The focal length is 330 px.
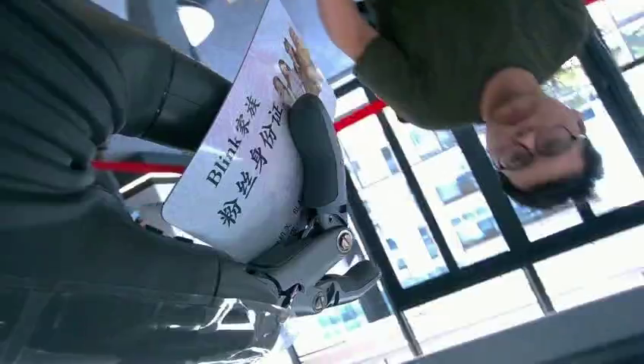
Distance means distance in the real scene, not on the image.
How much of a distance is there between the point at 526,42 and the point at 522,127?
182mm

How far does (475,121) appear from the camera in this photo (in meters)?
0.747

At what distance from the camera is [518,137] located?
643 millimetres

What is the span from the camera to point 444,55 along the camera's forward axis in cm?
70.9

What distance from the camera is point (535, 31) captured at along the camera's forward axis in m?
0.663

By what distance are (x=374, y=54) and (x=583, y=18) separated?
0.420 m

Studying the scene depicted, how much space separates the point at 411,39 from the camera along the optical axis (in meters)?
0.735

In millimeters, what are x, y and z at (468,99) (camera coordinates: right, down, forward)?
(320, -186, 716)

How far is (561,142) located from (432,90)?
10.71 inches

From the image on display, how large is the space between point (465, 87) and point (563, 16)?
22.7cm

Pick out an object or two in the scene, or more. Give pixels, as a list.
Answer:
- card (246, 162)

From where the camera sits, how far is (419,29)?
2.378 feet

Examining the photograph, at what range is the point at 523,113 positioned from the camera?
64.0 cm

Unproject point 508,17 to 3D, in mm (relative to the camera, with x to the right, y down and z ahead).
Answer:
(375, -339, 657)

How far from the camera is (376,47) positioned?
74.1cm
